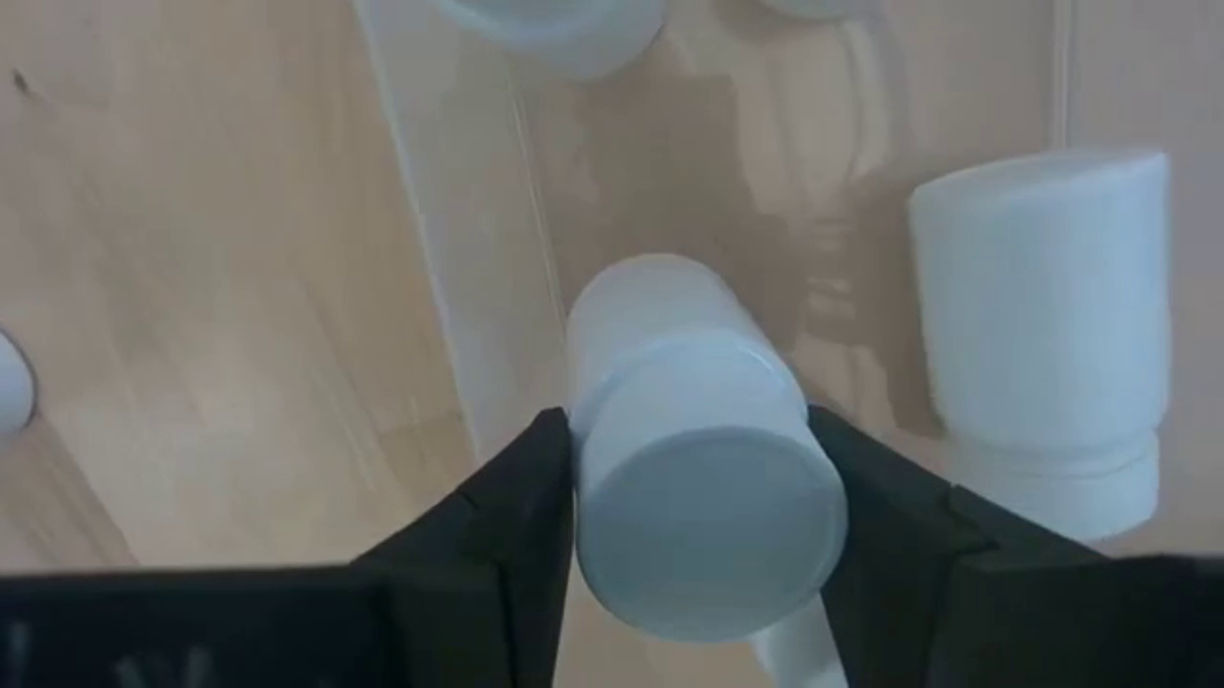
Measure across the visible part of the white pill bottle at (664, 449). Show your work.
Actual size ~ 3.2 cm
Opposite edges: (577, 454), (817, 441)
Size in the image = sqrt((817 - 577)**2 + (454 - 441)**2) = 240 px
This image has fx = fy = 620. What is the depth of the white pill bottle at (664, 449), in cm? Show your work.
Depth = focal length * actual size / size in the image = 620 * 3.2 / 240 = 8.3 cm
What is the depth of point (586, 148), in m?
0.143
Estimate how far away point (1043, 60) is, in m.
0.129
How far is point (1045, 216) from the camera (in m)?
0.117
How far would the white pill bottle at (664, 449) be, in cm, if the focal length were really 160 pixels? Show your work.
Depth = focal length * actual size / size in the image = 160 * 3.2 / 240 = 2.1 cm
